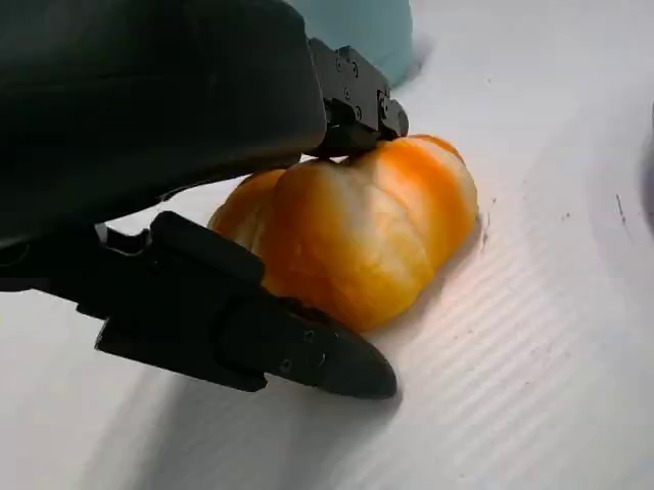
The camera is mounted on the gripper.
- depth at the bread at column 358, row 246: 11.6 cm.
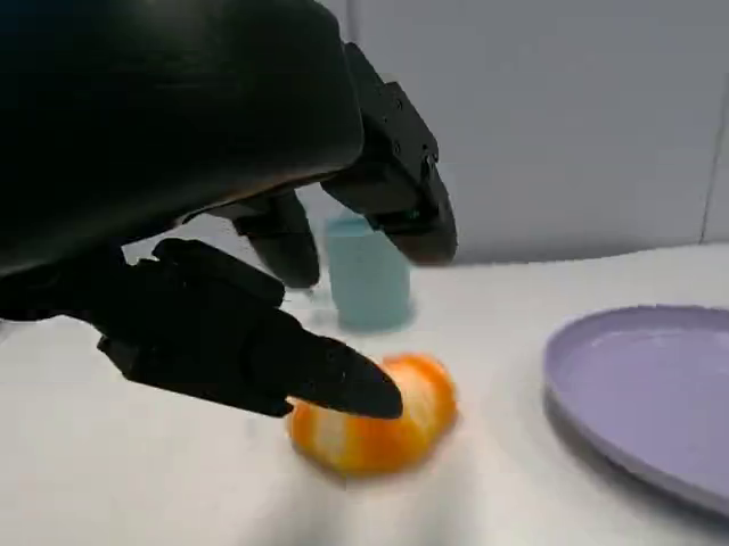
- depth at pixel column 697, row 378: 27.7 cm.
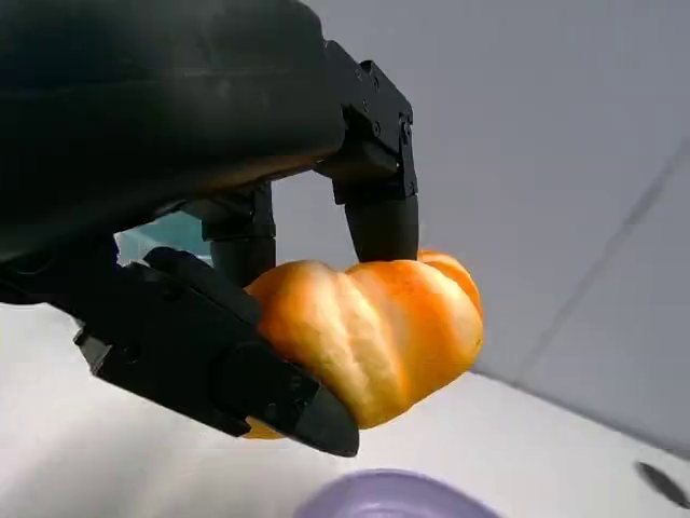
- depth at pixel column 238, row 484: 25.0 cm.
